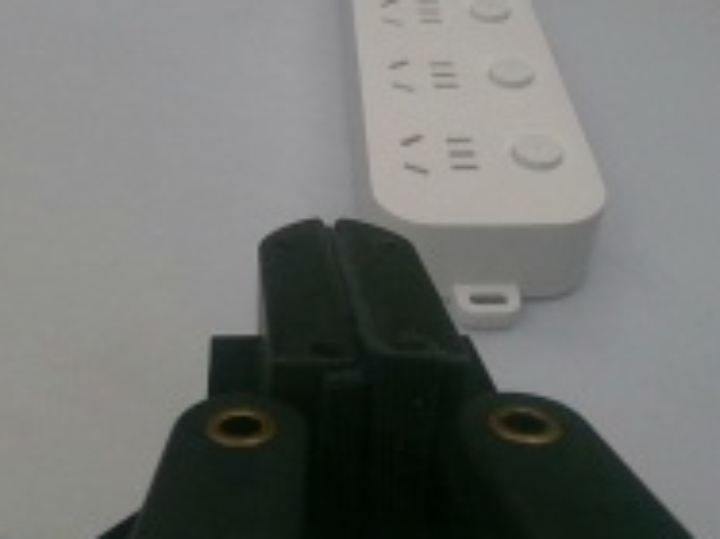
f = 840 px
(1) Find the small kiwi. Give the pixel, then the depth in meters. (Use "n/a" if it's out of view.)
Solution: n/a
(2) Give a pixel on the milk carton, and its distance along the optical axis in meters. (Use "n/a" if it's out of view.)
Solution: n/a
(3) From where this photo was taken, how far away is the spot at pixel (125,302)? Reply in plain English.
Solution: It's 0.246 m away.
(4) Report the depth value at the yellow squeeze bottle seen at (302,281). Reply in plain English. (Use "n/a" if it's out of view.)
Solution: n/a
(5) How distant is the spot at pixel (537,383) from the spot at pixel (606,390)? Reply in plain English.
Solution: About 0.018 m apart.
